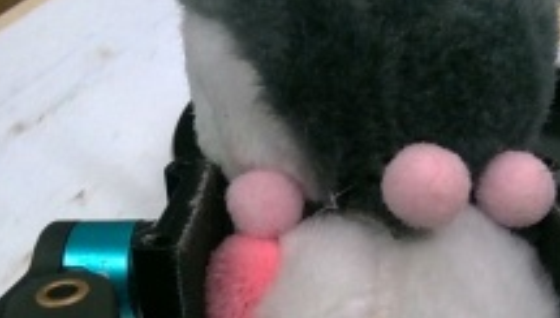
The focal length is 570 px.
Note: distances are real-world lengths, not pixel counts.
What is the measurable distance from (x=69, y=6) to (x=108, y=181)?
0.306 meters

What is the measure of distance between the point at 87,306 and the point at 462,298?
0.166 feet

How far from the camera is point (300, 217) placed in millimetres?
92

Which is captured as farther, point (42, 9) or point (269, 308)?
point (42, 9)

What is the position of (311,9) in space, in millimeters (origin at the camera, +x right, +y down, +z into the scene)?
(5, -21, 85)

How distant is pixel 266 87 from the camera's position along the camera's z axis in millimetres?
89

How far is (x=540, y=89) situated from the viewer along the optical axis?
8.9 centimetres

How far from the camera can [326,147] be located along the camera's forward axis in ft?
0.294

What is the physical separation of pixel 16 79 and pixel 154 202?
248 mm

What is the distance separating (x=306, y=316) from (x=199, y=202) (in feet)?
0.088

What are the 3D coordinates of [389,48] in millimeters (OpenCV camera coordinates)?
(16, -16, 84)

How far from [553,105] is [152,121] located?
0.262m

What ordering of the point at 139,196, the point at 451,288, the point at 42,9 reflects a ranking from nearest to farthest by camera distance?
the point at 451,288 → the point at 139,196 → the point at 42,9

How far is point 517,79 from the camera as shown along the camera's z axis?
0.086 m

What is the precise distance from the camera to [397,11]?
83 millimetres

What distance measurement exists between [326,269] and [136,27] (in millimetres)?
484

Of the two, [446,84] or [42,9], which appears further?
[42,9]

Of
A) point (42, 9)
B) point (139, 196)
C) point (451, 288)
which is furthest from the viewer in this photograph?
point (42, 9)

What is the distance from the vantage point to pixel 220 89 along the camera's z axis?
0.093 meters

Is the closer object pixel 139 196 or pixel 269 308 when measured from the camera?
pixel 269 308

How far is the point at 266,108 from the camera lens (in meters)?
0.090

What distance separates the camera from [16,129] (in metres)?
0.456

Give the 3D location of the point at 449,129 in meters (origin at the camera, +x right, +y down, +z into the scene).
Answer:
(0.026, -0.005, 0.087)
